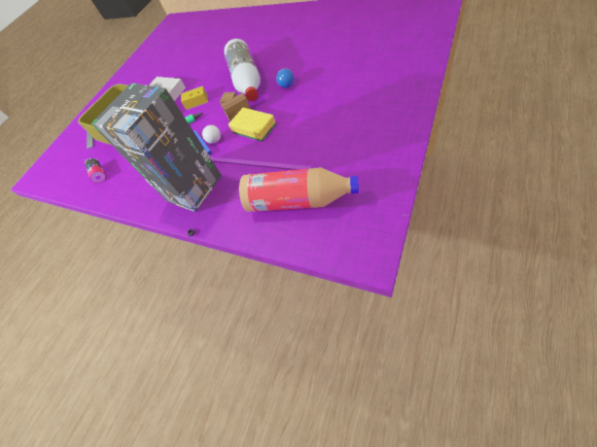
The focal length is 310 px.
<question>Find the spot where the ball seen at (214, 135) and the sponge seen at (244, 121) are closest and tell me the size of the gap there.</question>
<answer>2.6 centimetres</answer>
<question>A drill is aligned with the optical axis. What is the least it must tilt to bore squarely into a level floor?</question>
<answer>34°</answer>
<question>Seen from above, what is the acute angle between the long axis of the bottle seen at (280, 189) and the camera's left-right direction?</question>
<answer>4°</answer>
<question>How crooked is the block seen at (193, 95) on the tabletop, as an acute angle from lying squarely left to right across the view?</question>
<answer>12°</answer>
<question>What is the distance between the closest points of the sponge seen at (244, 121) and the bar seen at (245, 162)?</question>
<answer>5.9 centimetres</answer>
